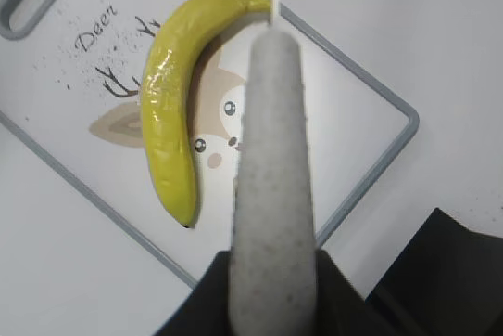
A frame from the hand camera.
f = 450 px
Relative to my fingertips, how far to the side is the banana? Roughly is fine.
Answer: Left: 4cm
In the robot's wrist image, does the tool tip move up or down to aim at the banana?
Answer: Up
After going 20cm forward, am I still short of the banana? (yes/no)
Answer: Yes
